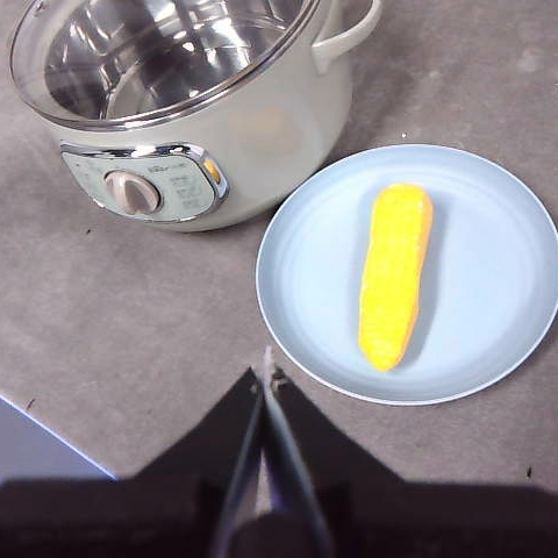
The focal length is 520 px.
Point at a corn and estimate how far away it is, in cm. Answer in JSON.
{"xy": [395, 278], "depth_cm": 33.6}
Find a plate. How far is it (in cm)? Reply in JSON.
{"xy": [500, 222], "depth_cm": 36.9}
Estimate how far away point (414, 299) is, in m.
0.33
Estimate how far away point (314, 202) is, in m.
0.41
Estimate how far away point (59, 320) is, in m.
0.43
